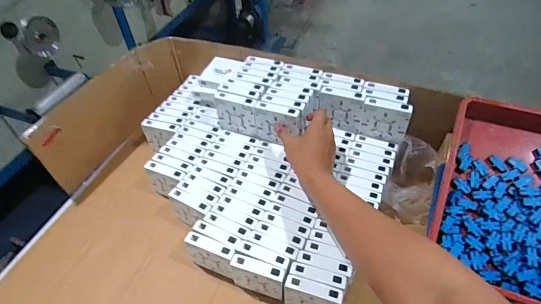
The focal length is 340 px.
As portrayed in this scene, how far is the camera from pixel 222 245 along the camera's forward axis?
1.826 feet

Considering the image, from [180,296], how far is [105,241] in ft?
0.633

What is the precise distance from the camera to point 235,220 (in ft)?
1.932

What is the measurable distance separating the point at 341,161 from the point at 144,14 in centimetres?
128.8

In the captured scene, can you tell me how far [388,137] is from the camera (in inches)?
26.75

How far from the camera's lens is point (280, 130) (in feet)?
2.099

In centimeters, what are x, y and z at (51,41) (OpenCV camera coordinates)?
(-65.6, -33.2, 103.4)

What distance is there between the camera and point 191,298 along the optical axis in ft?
1.923

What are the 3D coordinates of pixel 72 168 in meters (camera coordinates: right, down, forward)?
(-0.418, 0.036, 0.728)

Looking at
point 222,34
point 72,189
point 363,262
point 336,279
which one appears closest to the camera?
point 363,262

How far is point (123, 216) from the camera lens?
2.272ft

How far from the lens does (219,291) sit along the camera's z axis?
1.931 feet

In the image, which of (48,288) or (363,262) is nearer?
(363,262)

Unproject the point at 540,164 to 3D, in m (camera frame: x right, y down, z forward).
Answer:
(0.449, 0.020, 0.573)

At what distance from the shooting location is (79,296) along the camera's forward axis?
1.963ft

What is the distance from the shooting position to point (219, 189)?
2.069 ft

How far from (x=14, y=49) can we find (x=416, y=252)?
1.258 metres

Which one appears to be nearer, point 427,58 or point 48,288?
point 48,288

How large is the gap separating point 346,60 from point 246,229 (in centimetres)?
197.6

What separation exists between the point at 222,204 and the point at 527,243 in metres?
0.493

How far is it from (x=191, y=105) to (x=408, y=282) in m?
0.586

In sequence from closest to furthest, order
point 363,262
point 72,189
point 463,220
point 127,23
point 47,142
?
point 363,262
point 463,220
point 47,142
point 72,189
point 127,23

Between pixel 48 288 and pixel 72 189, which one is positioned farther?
pixel 72 189
